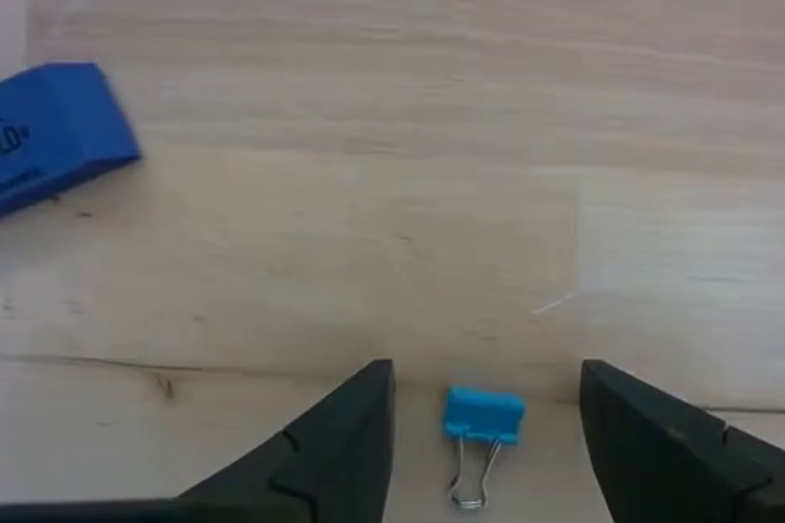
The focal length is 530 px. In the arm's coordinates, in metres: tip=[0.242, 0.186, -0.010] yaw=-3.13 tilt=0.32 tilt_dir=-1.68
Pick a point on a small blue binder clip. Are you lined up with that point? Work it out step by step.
Small blue binder clip: pixel (481, 414)
Where the gripper would land: (501, 379)
Gap right in the picture ≈ -0.004 m
Gap up in the picture ≈ -0.006 m
Picture right, in the arm's axes = (cos(yaw), sin(yaw)) = (cos(-3.13), sin(-3.13)) = (-1.000, -0.012)
Picture up, in the arm's axes = (-sin(yaw), cos(yaw)) = (0.012, -1.000)
Move = gap right * picture right + gap up * picture up = -0.004 * (-1.000, -0.012) + (-0.006) * (0.012, -1.000) = (0.004, 0.006) m
New position = tip + move = (0.242, 0.186) + (0.004, 0.006) = (0.246, 0.192) m
Distance to move = sqrt(0.004^2 + 0.006^2) = 0.007 m
Lined up (within 0.02 m)? 0.007 < 0.02, so yes
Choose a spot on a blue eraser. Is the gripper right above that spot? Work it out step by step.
Blue eraser: pixel (31, 136)
Where the gripper would land: (501, 379)
Gap right in the picture ≈ -0.089 m
Gap up in the picture ≈ 0.048 m
Picture right, in the arm's axes = (cos(yaw), sin(yaw)) = (cos(-3.13), sin(-3.13)) = (-1.000, -0.012)
Picture up, in the arm's axes = (-sin(yaw), cos(yaw)) = (0.012, -1.000)
Move = gap right * picture right + gap up * picture up = -0.089 * (-1.000, -0.012) + 0.048 * (0.012, -1.000) = (0.090, -0.047) m
New position = tip + move = (0.242, 0.186) + (0.090, -0.047) = (0.332, 0.139) m
Distance to move = sqrt(0.090^2 + (-0.047)^2) = 0.102 m
Lined up (within 0.02 m)? 0.102 >= 0.02, so no
